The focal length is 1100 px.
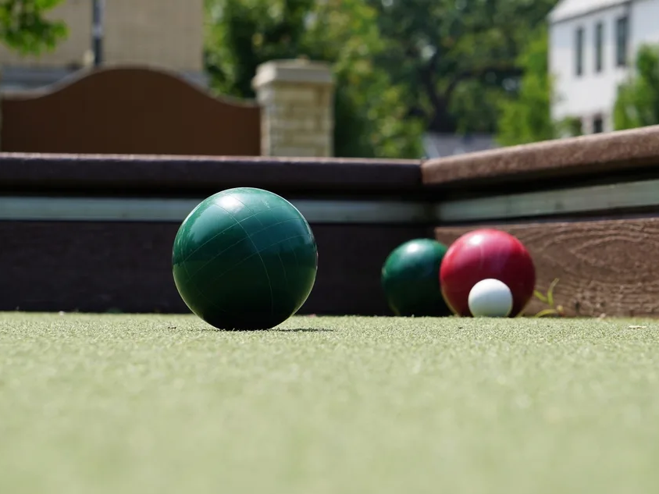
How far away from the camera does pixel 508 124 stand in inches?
1908

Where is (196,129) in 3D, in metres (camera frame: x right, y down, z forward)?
(-2.02, -1.79, 16.71)

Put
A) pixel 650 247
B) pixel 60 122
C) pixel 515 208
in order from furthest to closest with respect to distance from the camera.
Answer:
pixel 60 122 > pixel 515 208 > pixel 650 247

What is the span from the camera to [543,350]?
5038 mm

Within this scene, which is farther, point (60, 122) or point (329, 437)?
point (60, 122)

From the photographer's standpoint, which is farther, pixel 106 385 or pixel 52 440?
pixel 106 385

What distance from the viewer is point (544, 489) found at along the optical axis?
2.28 metres

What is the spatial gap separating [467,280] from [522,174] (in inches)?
61.9

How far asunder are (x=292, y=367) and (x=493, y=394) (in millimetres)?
964

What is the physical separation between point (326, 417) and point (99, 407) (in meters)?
0.69

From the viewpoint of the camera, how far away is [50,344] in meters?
5.24

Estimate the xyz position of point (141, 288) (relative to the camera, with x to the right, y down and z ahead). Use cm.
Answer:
(-173, 38, 1014)

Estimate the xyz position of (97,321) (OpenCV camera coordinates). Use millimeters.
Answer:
(-1654, 535, 7864)

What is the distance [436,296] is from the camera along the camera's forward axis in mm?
9050

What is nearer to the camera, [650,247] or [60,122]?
[650,247]

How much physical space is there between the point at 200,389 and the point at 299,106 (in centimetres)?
1356

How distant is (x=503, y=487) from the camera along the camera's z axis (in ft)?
7.56

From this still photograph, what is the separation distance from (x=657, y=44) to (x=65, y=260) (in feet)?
93.9

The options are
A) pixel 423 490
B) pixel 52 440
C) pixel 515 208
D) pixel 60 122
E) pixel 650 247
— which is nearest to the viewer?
pixel 423 490

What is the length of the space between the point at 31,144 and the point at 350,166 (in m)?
7.18

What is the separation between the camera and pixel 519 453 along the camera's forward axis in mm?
2644

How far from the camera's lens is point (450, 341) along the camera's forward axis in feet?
18.4

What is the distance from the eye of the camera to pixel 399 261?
9122 mm
